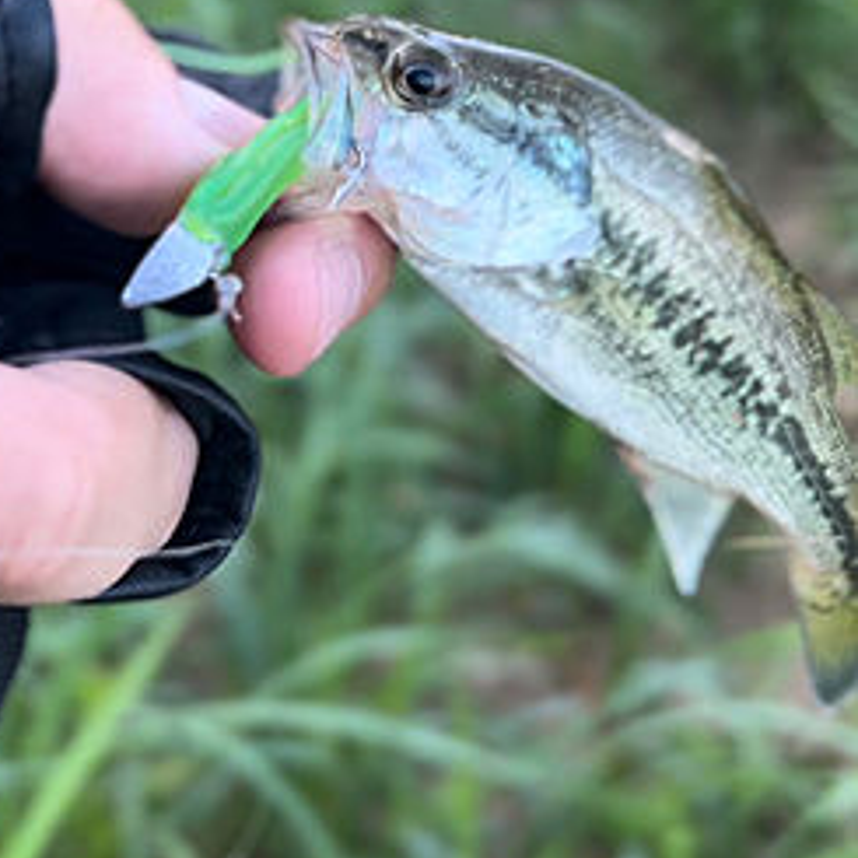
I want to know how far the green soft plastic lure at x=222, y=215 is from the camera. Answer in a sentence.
The green soft plastic lure at x=222, y=215 sits 24.1 cm from the camera.
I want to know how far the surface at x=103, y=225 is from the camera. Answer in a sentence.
The surface at x=103, y=225 sits 29.2 cm from the camera.
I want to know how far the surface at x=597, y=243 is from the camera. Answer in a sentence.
The surface at x=597, y=243 sits 23.5 cm from the camera.
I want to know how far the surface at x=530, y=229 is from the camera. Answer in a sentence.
The surface at x=530, y=229 sits 23.5 cm from the camera.
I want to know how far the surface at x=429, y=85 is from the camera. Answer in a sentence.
The surface at x=429, y=85 sits 23.4 cm from the camera.
